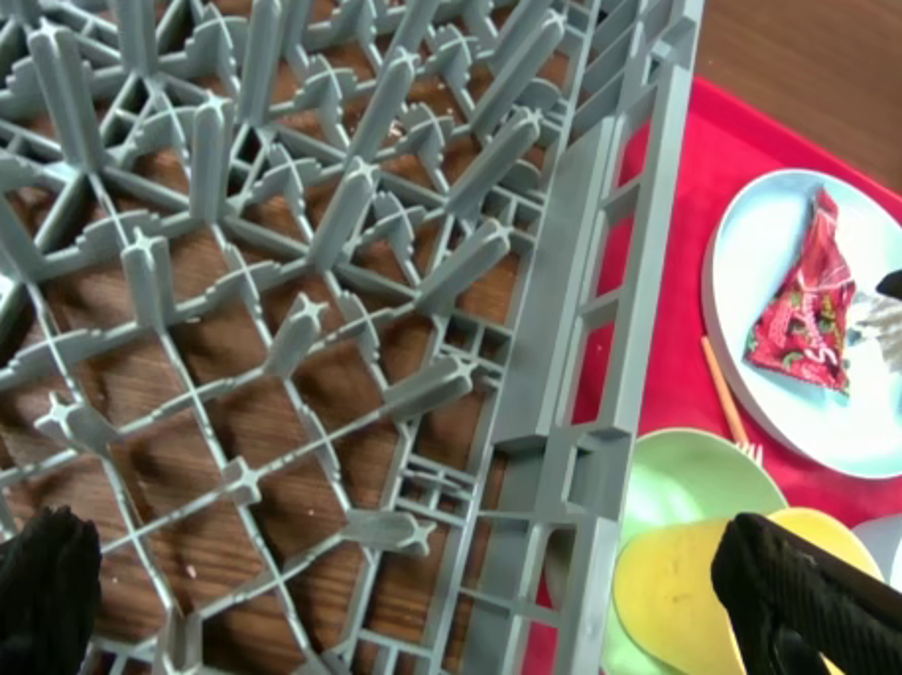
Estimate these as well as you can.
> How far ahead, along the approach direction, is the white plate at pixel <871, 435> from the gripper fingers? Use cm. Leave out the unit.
22.8
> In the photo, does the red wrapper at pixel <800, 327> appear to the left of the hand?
no
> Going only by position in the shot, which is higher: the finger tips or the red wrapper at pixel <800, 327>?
the red wrapper at pixel <800, 327>
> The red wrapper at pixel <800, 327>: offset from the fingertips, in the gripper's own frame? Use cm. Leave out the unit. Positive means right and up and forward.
(22.0, -8.8, 24.9)
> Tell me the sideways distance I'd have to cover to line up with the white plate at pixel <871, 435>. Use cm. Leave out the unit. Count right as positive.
26.5
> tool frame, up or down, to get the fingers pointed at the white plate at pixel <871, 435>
down
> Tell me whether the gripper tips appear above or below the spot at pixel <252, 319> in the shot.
below
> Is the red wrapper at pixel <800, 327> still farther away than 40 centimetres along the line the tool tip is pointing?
no
